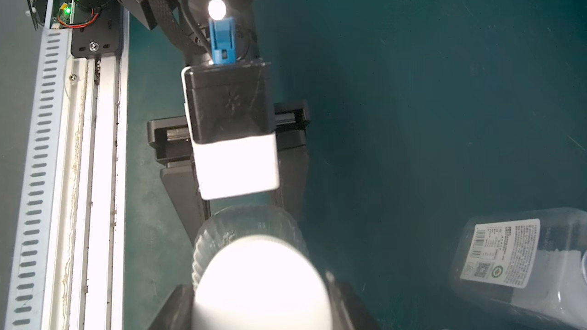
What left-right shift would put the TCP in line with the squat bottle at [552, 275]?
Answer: 0.227 meters to the right.
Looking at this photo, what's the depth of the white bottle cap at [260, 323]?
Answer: About 0.083 meters.
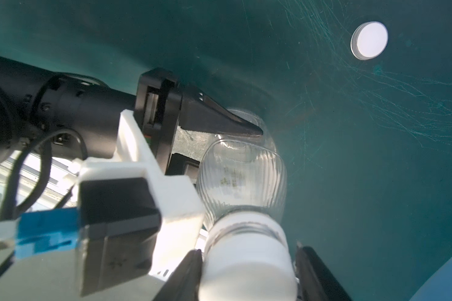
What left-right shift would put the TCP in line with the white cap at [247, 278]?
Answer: 0.005 meters to the left.
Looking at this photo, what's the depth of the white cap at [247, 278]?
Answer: About 0.078 meters.
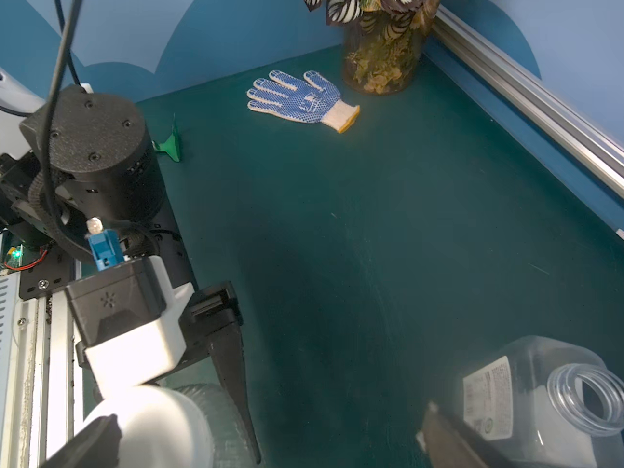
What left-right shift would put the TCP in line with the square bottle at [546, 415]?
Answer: 0.182 meters to the right.
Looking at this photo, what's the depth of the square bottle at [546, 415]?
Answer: About 0.220 meters.
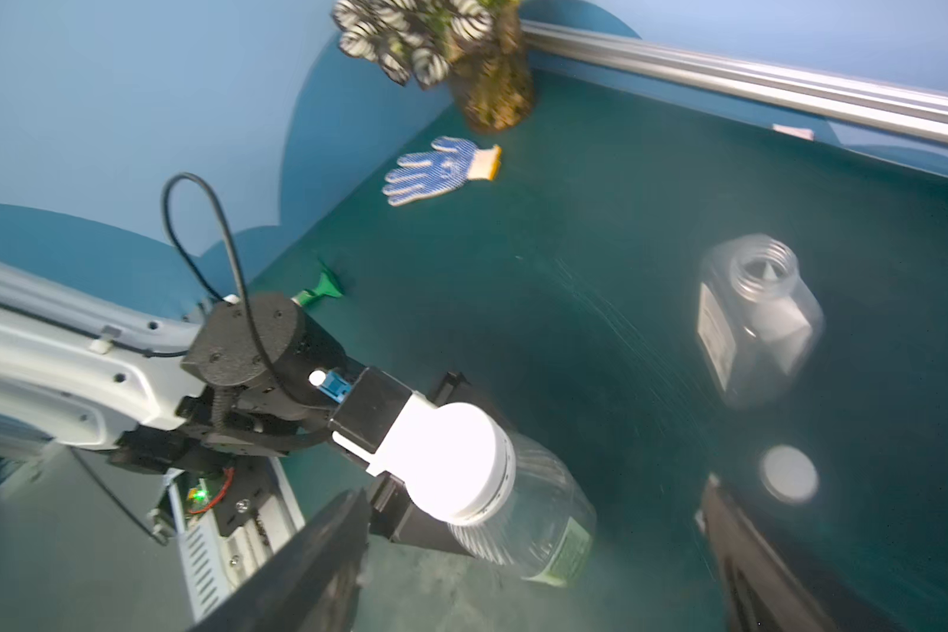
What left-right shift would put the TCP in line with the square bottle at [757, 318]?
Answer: 0.147 meters to the right.
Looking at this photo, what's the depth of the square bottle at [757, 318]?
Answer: About 0.270 meters.
